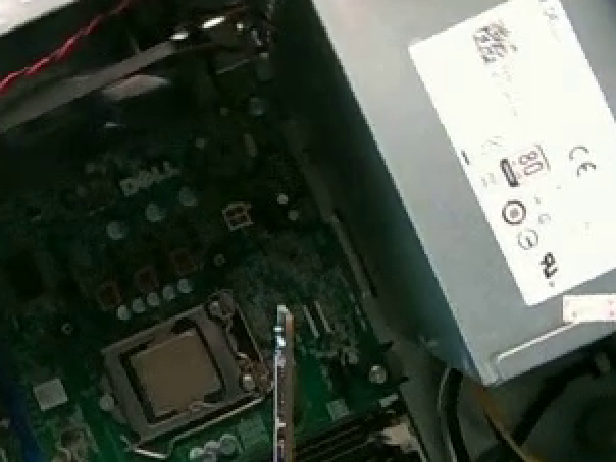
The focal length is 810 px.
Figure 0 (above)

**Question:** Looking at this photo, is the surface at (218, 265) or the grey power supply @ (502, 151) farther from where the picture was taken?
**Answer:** The surface at (218, 265).

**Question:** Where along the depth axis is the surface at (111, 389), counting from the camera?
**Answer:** 0.354 m.

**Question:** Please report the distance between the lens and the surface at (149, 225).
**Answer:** 0.359 m.

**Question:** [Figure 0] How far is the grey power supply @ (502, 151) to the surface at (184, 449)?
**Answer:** 0.208 m.

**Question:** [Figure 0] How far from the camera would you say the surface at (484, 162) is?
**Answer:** 0.226 m.

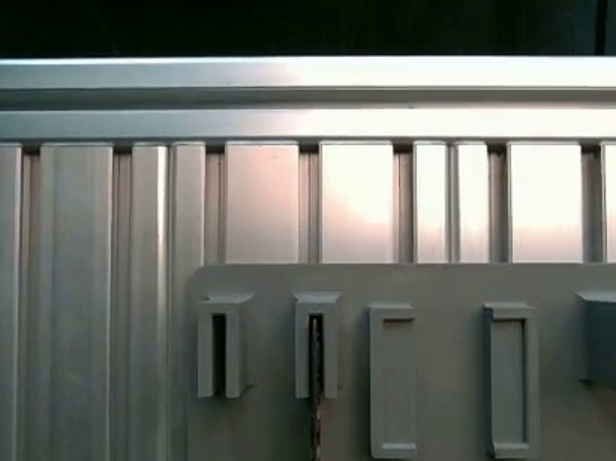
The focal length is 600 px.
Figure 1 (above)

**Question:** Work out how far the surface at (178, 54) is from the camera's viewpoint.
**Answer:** 1.104 m.

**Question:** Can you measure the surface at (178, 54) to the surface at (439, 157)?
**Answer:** 0.947 m.

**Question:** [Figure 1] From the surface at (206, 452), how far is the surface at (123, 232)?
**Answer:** 0.098 m.

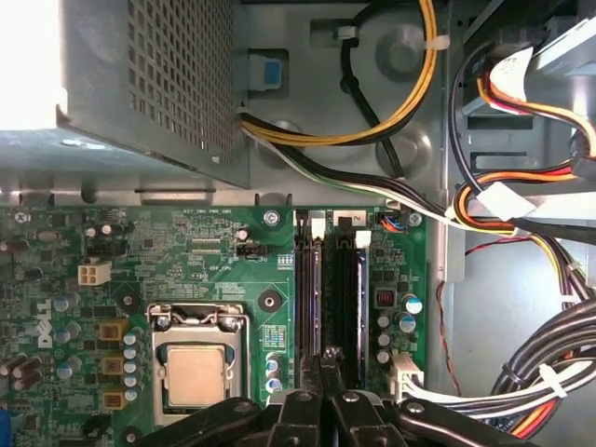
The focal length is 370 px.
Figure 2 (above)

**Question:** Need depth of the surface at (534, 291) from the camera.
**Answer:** 0.203 m.

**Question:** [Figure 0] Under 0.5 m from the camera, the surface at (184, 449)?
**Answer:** Yes.

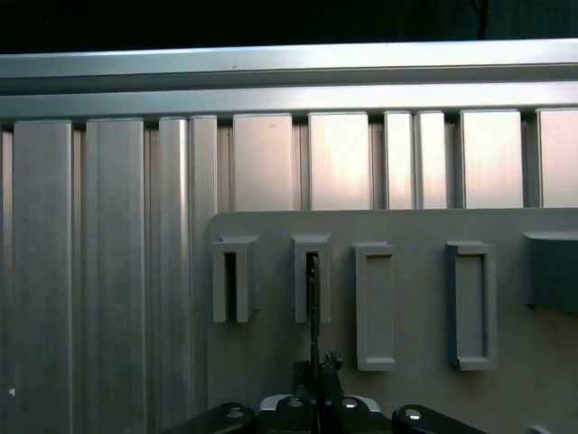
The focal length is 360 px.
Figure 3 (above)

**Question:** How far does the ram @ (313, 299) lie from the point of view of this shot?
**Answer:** 0.159 m.

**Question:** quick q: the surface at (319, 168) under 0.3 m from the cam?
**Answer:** Yes.

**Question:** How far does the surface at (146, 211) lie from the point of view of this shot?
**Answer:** 0.189 m.

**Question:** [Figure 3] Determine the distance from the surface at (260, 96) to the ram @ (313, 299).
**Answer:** 0.108 m.

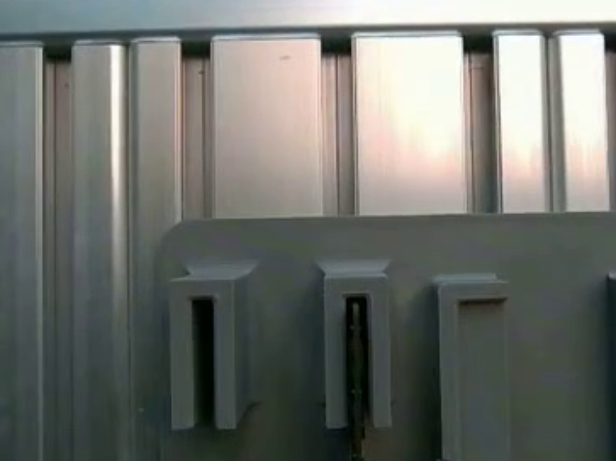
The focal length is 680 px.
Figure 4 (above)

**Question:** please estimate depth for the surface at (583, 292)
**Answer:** 0.178 m.

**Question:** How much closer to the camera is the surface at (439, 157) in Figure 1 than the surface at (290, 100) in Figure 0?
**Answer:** 0.114 m.

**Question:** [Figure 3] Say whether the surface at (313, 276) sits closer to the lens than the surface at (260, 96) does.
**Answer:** Yes.

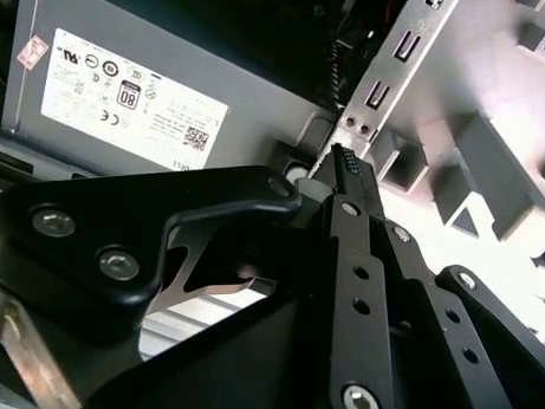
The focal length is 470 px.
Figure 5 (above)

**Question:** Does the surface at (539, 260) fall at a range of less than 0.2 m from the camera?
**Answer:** No.

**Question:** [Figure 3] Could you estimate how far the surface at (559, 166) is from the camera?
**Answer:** 0.185 m.

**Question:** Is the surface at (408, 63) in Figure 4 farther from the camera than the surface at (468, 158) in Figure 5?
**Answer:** No.

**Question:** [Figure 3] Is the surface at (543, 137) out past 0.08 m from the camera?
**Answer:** Yes.

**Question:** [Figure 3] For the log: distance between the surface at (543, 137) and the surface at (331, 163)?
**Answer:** 0.112 m.

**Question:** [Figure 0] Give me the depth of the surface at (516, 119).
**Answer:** 0.227 m.

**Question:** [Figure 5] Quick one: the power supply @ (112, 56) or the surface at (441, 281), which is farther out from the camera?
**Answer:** The power supply @ (112, 56).

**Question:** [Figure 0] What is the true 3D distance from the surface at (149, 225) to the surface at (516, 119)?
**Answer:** 0.185 m.

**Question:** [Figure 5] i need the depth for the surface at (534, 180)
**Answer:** 0.373 m.

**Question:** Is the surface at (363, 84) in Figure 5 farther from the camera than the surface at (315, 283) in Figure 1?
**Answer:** No.

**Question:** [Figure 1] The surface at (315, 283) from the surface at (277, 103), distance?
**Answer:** 0.081 m.

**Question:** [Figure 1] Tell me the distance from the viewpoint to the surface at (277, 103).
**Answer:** 0.262 m.

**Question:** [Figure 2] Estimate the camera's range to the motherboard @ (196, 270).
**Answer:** 0.192 m.

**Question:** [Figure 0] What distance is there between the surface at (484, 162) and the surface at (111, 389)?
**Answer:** 0.207 m.

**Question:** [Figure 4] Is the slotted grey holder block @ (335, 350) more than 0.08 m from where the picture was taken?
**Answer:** Yes.

